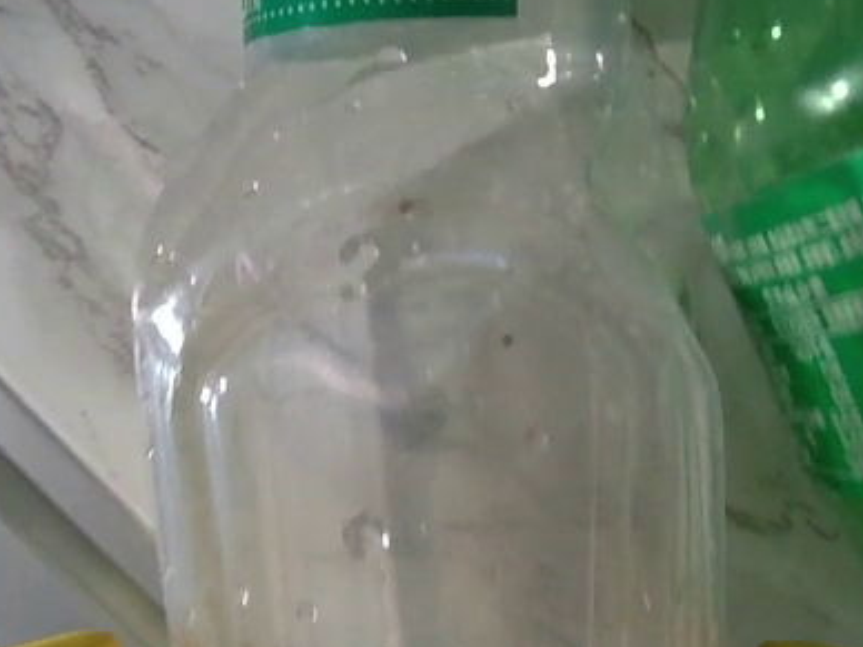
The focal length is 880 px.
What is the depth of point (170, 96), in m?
0.13
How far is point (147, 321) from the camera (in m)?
0.14
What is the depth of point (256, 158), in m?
0.12
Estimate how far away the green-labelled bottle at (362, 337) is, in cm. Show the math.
True size ≈ 8.4 cm
Edges: (134, 337), (695, 337)
Apparent size = 695 - 134 = 561 px
Distance from the camera = focal length · true size / apparent size = 880 · 8.4 / 561 = 13.2 cm
